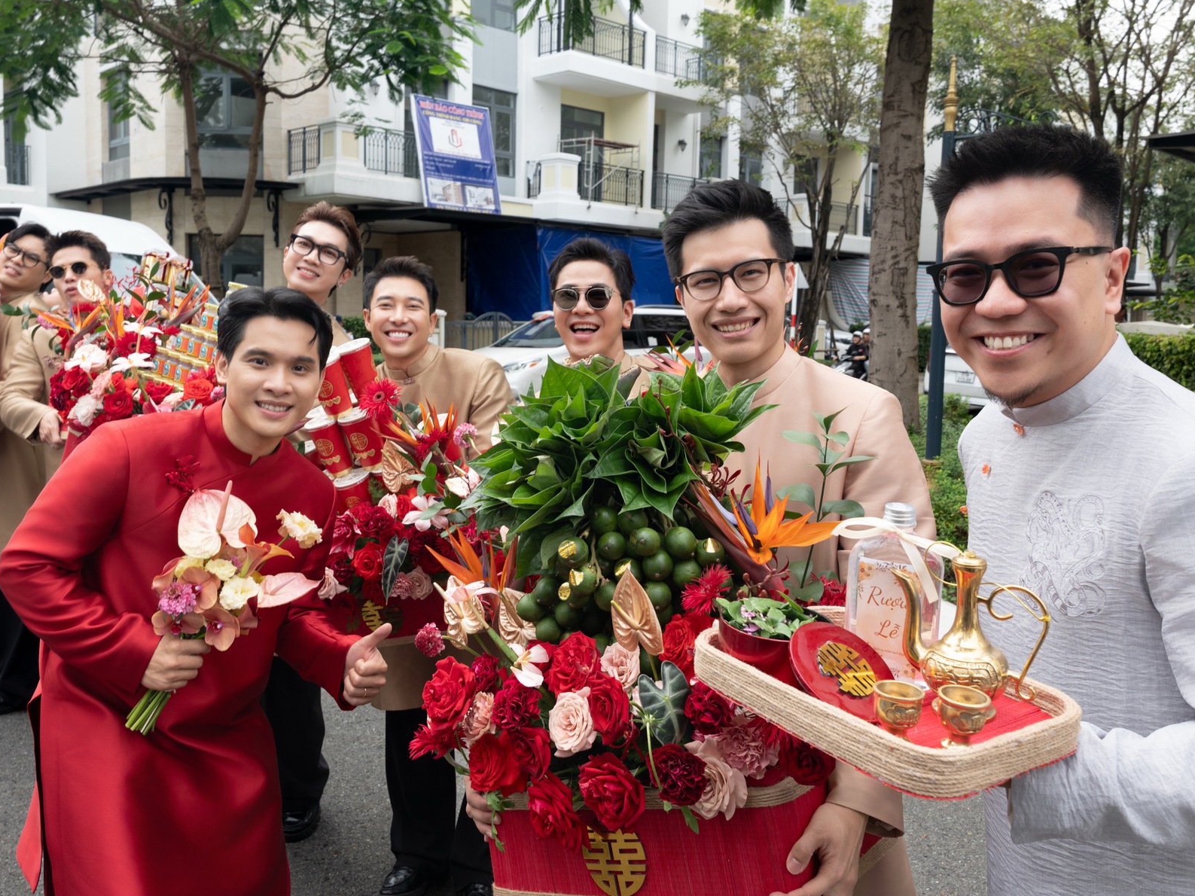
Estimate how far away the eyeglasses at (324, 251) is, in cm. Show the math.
Endpoints: (289, 235), (344, 257)
True span ~ 14.1 cm
Apparent span = sqrt((344 - 289)**2 + (257 - 235)**2) = 59 px
Focal length ~ 1000 px
Depth = focal length * true span / apparent span = 1000 * 14.1 / 59 = 239.0 cm
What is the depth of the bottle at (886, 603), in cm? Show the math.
Endpoints: (907, 502), (895, 677)
True span ~ 15.6 cm
Apparent span = sqrt((907 - 895)**2 + (677 - 502)**2) = 175 px
Depth = focal length * true span / apparent span = 1000 * 15.6 / 175 = 89.1 cm
